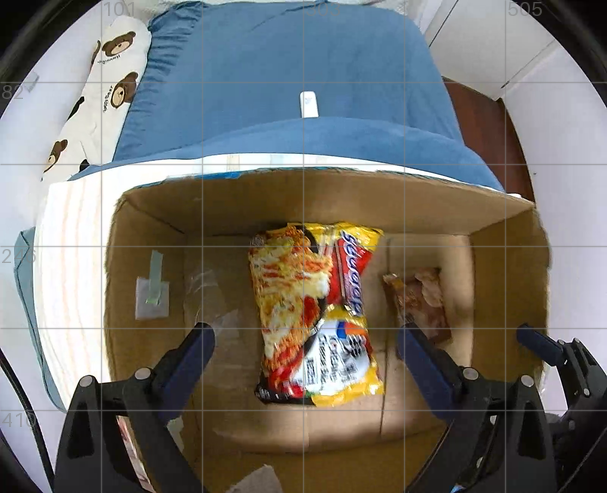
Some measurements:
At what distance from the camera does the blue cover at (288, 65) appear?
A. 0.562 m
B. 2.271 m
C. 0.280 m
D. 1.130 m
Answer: A.
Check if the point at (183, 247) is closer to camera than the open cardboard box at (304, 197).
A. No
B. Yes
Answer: A.
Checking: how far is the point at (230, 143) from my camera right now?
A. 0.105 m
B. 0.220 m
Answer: B.
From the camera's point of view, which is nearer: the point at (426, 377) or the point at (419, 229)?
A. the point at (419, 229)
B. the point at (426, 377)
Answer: B.
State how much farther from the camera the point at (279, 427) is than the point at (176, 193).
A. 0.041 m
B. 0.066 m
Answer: B.
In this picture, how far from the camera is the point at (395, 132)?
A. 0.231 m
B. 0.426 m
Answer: A.
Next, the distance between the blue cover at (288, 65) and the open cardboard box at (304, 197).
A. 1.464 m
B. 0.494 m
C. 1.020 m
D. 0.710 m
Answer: D.
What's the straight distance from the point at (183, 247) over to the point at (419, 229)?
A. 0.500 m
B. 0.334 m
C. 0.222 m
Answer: C.
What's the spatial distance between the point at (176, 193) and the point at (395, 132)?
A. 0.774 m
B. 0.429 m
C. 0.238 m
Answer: C.
